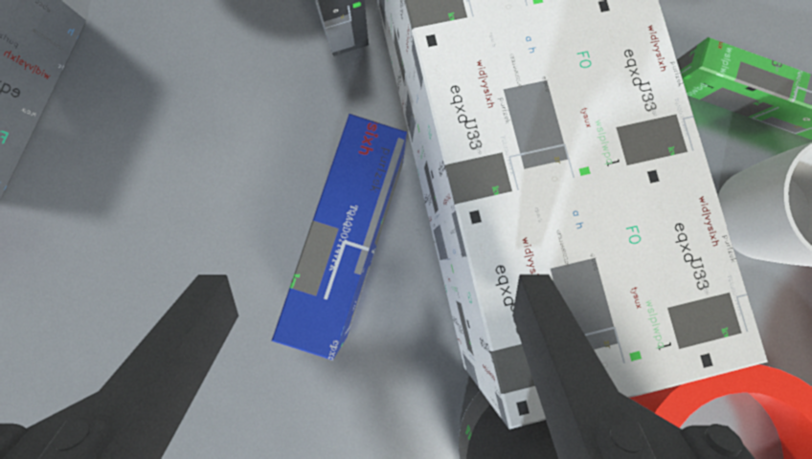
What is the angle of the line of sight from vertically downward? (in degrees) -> 6 deg
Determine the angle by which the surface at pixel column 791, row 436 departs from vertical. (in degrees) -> 0 deg
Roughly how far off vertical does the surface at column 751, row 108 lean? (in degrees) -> 0 deg
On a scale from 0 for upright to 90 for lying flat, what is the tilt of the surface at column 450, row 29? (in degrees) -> 90 deg
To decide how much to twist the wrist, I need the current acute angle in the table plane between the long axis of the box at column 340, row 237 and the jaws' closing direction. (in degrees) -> 72 deg
